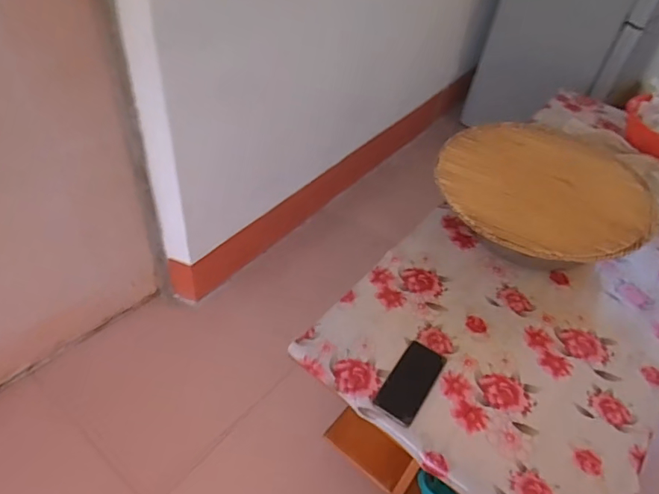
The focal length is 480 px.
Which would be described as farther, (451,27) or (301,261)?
(451,27)

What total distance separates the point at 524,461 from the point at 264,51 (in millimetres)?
1201

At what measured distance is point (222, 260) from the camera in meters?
1.593

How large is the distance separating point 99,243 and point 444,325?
977 millimetres

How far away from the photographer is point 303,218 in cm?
187.3

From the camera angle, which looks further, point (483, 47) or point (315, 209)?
point (483, 47)

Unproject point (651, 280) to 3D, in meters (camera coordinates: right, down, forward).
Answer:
(0.707, 0.073, 1.098)

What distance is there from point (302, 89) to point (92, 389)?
1.163 metres

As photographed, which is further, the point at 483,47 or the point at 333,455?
the point at 483,47

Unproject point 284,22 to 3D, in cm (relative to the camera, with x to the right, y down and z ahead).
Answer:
(-13.2, -65.2, 139.2)

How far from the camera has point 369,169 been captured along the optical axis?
208.8 centimetres

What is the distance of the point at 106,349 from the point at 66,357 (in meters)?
0.115

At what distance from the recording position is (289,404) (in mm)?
1369

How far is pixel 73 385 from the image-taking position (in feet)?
4.593

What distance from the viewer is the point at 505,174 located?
1.141 metres

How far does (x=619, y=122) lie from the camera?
153.5 cm

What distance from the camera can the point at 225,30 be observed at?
1223mm

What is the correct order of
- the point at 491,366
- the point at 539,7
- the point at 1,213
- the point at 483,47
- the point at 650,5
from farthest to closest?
1. the point at 483,47
2. the point at 539,7
3. the point at 650,5
4. the point at 1,213
5. the point at 491,366

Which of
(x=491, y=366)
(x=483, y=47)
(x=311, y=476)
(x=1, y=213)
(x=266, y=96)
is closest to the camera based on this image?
(x=491, y=366)

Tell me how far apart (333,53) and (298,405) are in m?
1.153

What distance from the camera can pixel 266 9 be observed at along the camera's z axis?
131.2cm

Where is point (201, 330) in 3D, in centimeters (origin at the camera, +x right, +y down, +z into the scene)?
(-41.7, 27.2, 153.7)

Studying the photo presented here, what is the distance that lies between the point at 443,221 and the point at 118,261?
3.124 ft
